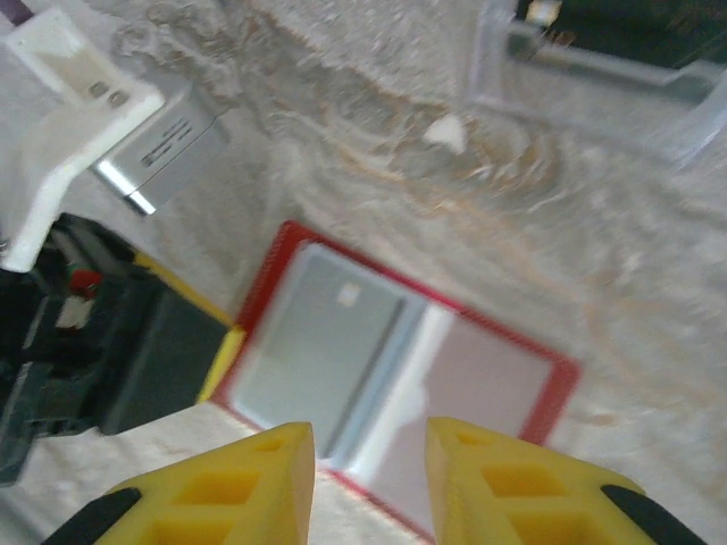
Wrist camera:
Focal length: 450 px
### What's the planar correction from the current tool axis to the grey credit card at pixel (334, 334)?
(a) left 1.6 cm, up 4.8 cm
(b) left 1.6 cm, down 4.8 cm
b

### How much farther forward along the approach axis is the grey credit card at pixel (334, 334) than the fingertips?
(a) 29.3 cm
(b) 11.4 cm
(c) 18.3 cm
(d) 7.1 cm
b

